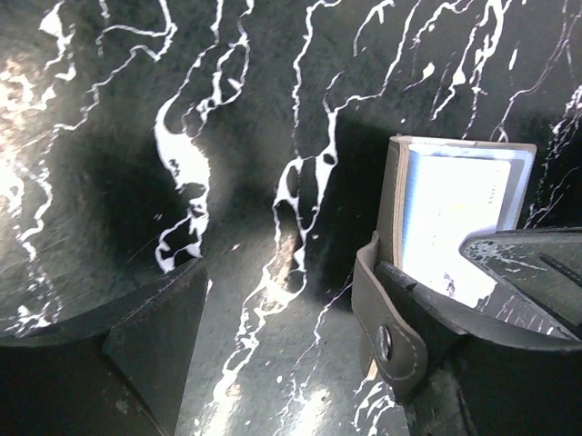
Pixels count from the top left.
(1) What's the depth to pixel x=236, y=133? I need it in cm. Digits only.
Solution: 14.0
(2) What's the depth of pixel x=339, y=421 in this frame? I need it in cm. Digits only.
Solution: 22.8
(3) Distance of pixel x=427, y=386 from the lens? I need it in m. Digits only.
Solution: 0.089
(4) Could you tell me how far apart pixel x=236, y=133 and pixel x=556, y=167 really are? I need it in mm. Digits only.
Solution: 224
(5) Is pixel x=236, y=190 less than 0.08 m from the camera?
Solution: No.
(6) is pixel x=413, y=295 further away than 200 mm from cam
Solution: No.
